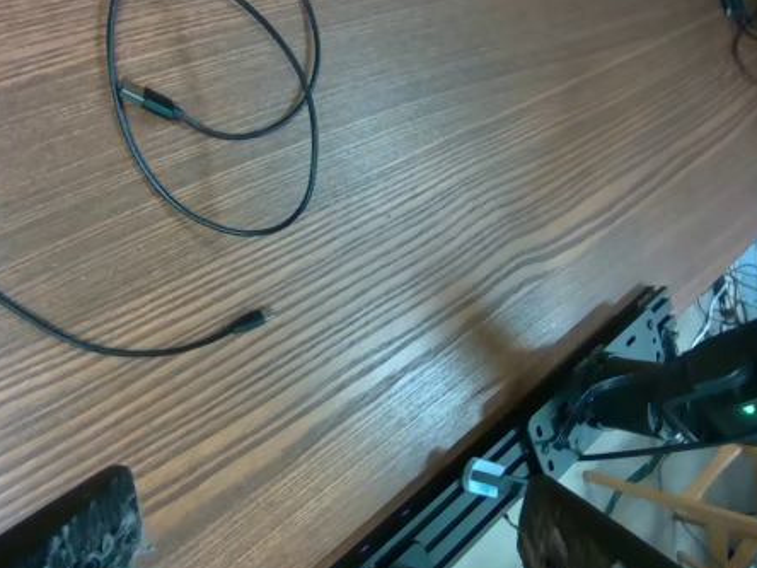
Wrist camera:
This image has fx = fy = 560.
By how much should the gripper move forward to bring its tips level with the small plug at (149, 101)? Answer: To be level with the small plug at (149, 101), the gripper must still advance 0.254 m.
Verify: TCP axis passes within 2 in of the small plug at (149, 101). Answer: No
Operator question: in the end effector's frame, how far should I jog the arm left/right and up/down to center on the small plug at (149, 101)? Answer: The in-plane displacement from the gripper axis to the small plug at (149, 101) amounts to 0.105 m to the left and 0.037 m up.
